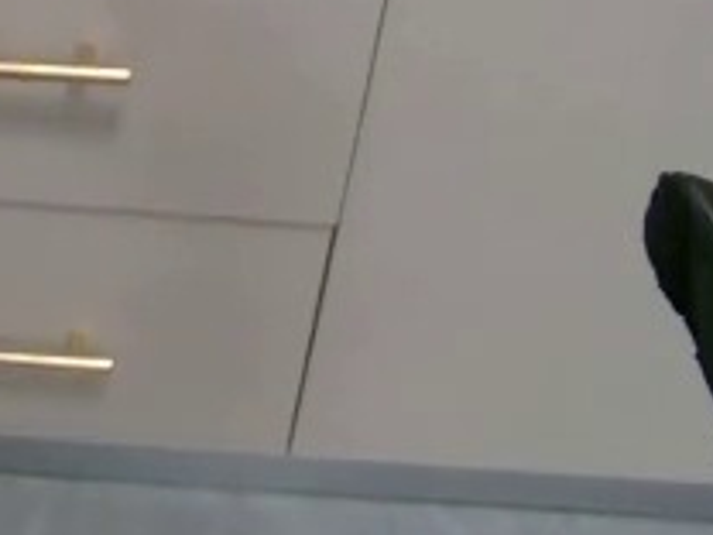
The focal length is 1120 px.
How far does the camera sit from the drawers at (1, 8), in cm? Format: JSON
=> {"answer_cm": 53.3}
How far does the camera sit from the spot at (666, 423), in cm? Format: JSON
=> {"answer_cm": 77.9}
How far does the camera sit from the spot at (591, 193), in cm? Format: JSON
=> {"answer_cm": 64.9}
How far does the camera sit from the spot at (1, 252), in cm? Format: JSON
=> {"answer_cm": 63.1}
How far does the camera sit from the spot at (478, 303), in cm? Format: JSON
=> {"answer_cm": 69.3}
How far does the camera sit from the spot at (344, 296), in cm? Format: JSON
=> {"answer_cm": 67.8}
